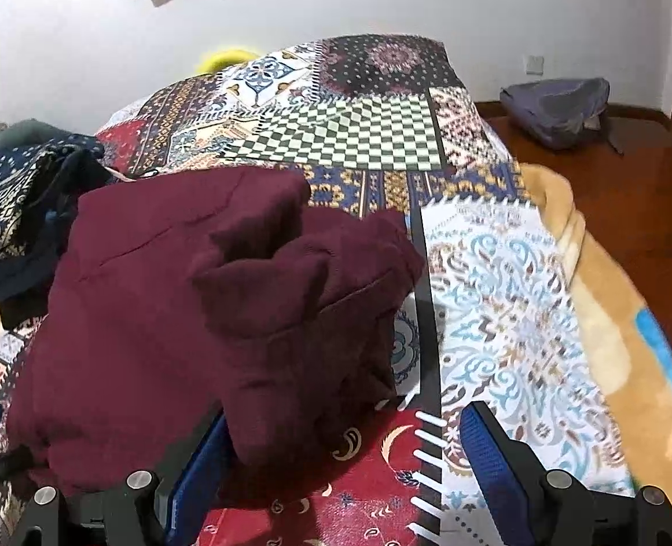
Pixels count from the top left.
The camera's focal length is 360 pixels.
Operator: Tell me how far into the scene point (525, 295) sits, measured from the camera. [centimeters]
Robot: In this image, the depth of point (525, 295) is roughly 19.0 centimeters.
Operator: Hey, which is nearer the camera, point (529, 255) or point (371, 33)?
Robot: Point (529, 255) and point (371, 33) differ in depth, and the closer of them is point (529, 255).
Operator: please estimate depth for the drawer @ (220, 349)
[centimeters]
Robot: I'd need a view that shows the drawer, and this one doesn't.
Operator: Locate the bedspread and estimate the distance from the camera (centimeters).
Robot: (509, 293), 18.9 centimeters
